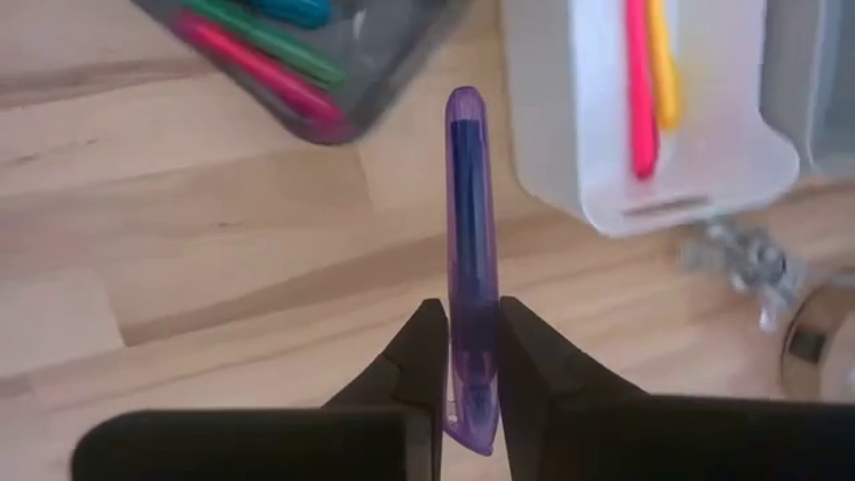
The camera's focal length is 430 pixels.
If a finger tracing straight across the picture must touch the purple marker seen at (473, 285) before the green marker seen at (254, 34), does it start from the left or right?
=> Right.
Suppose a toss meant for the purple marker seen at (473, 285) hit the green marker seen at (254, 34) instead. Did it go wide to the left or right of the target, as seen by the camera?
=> Left.
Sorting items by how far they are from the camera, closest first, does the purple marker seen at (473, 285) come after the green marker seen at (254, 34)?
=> No.
